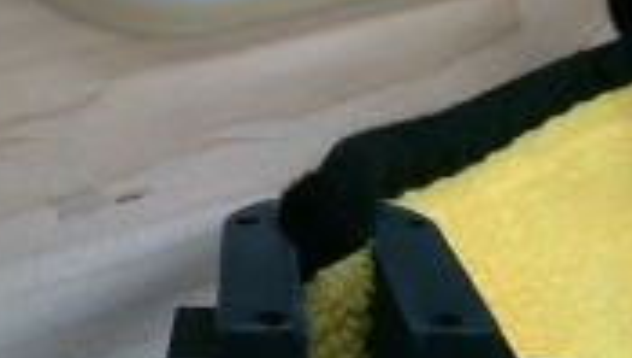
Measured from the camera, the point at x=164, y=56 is 16.7 cm away.
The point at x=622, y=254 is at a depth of 15.1 cm.
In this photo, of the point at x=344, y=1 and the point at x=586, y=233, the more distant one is the point at x=344, y=1.
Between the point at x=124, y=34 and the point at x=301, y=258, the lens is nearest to the point at x=301, y=258.
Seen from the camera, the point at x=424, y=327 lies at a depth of 7.6 cm.
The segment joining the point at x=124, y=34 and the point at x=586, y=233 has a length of 10.1 cm.
